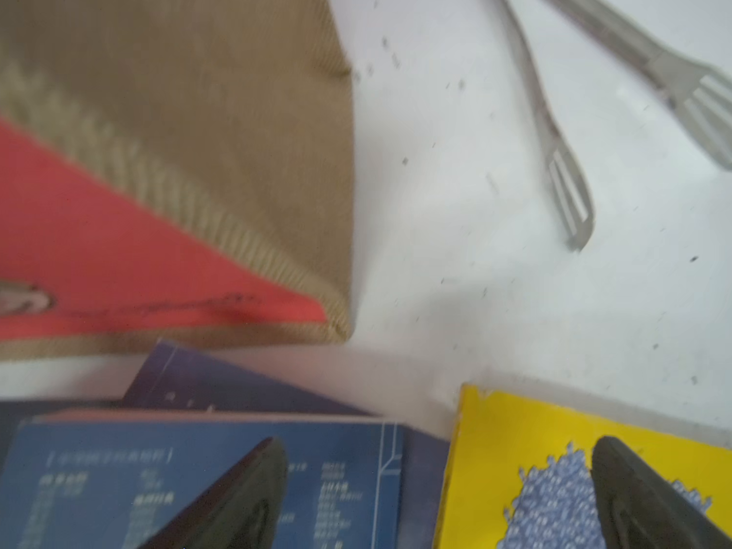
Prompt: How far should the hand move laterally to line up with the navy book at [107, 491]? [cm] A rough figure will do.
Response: left 10 centimetres

